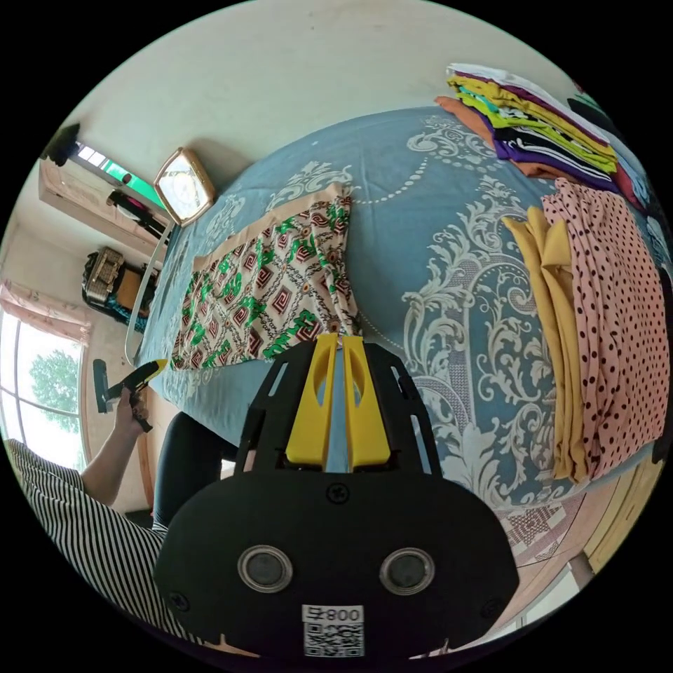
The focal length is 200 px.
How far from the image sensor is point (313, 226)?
36.1 cm

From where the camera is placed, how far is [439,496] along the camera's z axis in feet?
0.137

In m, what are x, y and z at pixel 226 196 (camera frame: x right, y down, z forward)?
(-0.566, -0.720, 0.725)

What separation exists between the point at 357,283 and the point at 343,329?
85 millimetres

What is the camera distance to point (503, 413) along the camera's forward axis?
176 millimetres

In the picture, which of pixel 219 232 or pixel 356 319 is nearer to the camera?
pixel 356 319

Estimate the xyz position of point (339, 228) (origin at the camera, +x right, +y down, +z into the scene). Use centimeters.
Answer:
(0.1, -21.6, 34.4)

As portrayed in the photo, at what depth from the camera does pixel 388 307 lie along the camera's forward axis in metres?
0.279

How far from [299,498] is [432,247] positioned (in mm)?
333

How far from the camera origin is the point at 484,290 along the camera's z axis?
0.727 ft

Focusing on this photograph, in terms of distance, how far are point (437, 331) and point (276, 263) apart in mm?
356

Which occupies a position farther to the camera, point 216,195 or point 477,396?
point 216,195

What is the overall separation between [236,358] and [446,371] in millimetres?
390

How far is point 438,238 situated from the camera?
265 millimetres

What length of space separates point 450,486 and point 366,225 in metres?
0.390

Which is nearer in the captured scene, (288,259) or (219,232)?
(288,259)

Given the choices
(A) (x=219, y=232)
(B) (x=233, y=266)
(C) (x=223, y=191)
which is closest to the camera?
(B) (x=233, y=266)

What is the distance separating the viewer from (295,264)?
369 mm

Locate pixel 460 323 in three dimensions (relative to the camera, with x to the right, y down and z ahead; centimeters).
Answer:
(16.0, -2.3, 22.8)

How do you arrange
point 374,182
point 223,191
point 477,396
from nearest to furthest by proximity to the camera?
point 477,396, point 374,182, point 223,191

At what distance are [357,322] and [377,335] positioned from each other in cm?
3.5

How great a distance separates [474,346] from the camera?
0.213 meters

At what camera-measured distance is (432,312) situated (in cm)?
24.8
